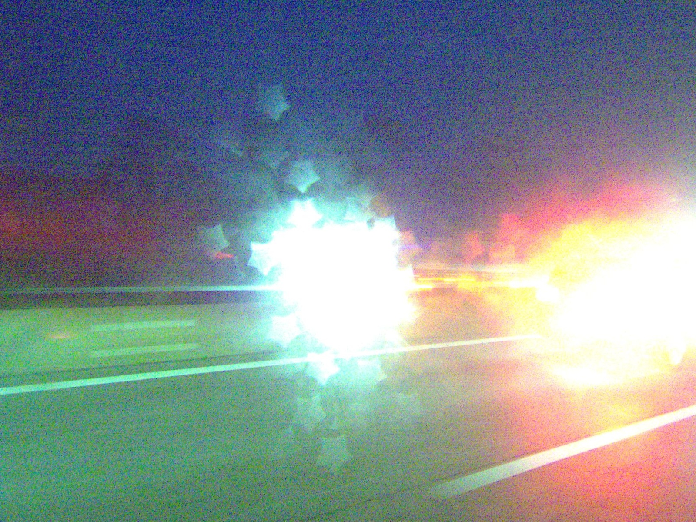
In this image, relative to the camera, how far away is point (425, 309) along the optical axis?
8.92 m

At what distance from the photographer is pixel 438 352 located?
701 cm

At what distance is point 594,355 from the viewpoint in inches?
210

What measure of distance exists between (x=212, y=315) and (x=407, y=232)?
18.8 metres

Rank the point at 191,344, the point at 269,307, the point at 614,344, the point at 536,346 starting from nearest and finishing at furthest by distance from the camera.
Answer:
the point at 536,346, the point at 614,344, the point at 191,344, the point at 269,307

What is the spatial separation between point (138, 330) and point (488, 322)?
502 centimetres

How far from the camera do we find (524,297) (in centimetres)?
536

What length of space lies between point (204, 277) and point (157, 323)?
35086mm

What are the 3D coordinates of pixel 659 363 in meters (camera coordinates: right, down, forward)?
(4.57, 1.44, 6.18)

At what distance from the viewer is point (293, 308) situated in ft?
24.8

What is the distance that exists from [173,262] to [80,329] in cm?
3567

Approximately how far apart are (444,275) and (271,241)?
34094 millimetres

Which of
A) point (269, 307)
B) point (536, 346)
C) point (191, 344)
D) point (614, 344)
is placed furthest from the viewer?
point (269, 307)

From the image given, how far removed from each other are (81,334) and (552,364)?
20.9 feet

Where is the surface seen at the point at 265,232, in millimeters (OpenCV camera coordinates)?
(-10718, -3510, 56070)

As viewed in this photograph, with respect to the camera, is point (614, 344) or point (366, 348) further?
point (366, 348)

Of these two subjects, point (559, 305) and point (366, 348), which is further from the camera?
point (366, 348)

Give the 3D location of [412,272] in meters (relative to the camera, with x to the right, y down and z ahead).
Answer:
(3.75, 0.67, 24.82)

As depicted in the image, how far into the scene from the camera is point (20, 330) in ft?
18.7

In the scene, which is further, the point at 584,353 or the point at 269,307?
the point at 269,307

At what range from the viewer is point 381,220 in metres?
23.2

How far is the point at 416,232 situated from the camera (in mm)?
25219

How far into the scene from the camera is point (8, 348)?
5.58 m
